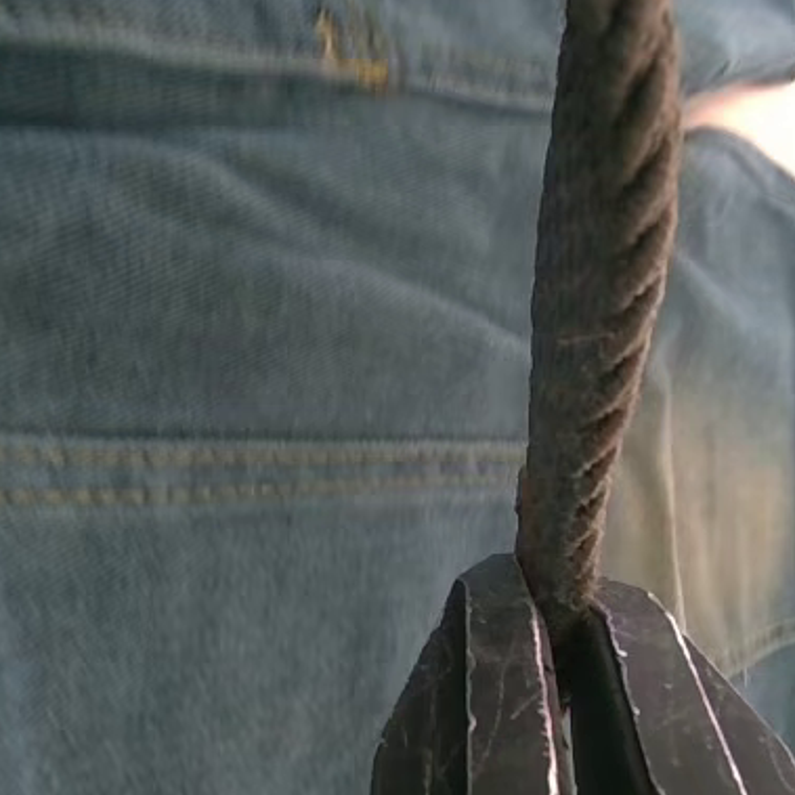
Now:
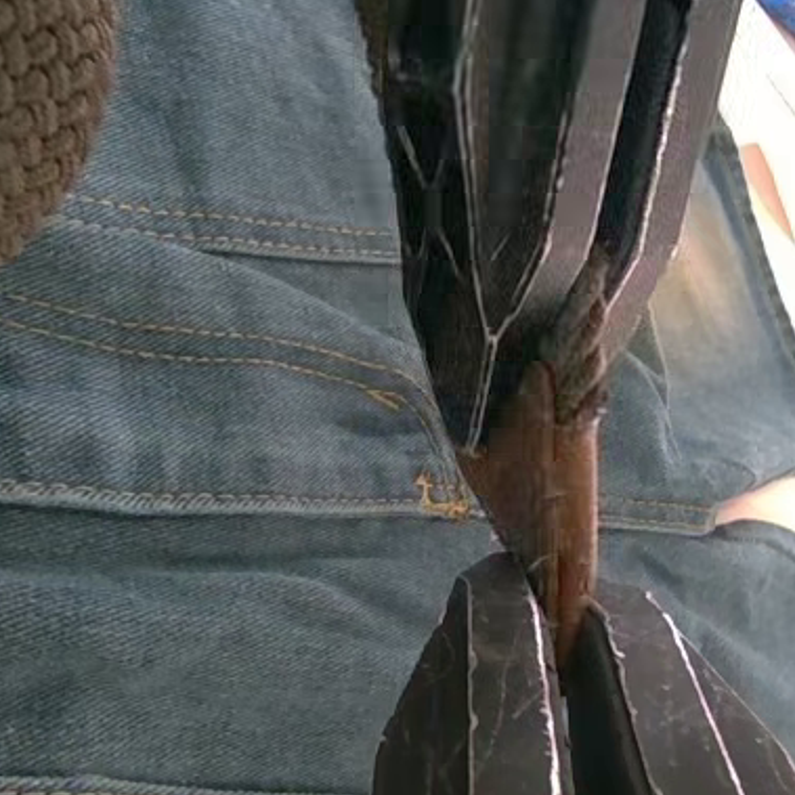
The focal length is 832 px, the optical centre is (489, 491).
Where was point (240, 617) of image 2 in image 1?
[84, 203]
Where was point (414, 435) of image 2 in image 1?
out of view
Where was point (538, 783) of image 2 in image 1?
on the gripper
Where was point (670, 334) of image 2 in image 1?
out of view
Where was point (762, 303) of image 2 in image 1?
out of view
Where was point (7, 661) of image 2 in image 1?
out of view
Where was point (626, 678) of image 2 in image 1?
on the gripper
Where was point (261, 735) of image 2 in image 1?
[143, 366]
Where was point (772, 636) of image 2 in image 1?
[732, 267]
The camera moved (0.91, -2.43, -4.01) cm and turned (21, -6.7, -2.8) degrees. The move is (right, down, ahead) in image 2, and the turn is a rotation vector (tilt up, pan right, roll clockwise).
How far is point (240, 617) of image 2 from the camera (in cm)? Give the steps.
In image 1: (84, 203)
Lens distortion: small
With the camera's turn undone = (84, 203) rotated by (-21, 6.7, 2.8) degrees = (224, 509)
Parallax in y = 509 - 617 = -108 px
Pixels from centre = 509 - 491 = 18 px
Depth = (focal length * move down - pixels from centre * move ahead) / parallax = (832 * (-2.43) - 18 * (-4.01)) / (-108) = (-2021.76 - (-72.18)) / (-108) = -1949.58 / (-108) = 18.1 cm
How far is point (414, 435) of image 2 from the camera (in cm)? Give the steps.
In image 1: out of view, so can't triangulate
Depth by eye ~ 22.3 cm
